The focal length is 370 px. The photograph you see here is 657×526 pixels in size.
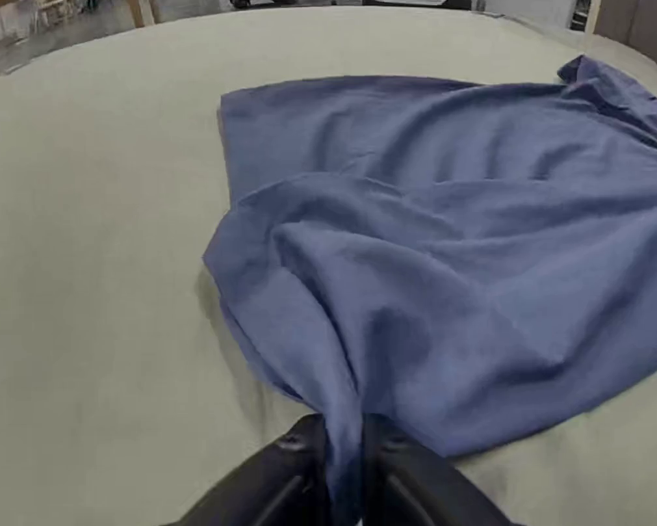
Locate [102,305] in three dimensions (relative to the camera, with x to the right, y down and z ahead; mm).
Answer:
(-118, 23, 170)

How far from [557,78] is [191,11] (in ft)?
13.411

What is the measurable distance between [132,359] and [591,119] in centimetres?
47.4

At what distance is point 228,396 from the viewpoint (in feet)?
0.458

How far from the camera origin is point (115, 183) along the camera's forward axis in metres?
0.245

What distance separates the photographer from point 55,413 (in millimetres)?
129

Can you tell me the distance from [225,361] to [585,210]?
0.240 m

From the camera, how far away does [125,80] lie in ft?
1.360

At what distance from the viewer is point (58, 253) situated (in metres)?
0.196

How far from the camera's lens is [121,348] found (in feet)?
0.504

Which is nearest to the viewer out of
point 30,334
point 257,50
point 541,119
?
point 30,334

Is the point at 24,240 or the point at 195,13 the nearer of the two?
the point at 24,240

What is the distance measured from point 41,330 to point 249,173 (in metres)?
0.163

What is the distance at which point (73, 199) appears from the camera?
0.769 ft

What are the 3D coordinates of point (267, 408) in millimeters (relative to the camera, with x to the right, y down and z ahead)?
(-24, 56, 133)

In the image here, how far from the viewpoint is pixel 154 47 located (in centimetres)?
53.1

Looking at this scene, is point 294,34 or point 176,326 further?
point 294,34

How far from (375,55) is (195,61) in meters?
0.247

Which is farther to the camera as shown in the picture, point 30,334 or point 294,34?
point 294,34

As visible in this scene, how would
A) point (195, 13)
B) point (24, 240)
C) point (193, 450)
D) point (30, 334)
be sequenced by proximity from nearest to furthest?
point (193, 450)
point (30, 334)
point (24, 240)
point (195, 13)

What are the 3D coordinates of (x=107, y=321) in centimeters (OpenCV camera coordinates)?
(-11.1, 3.0, 16.4)

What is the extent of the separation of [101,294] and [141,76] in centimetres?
38.5

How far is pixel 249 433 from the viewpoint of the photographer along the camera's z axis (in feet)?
0.426
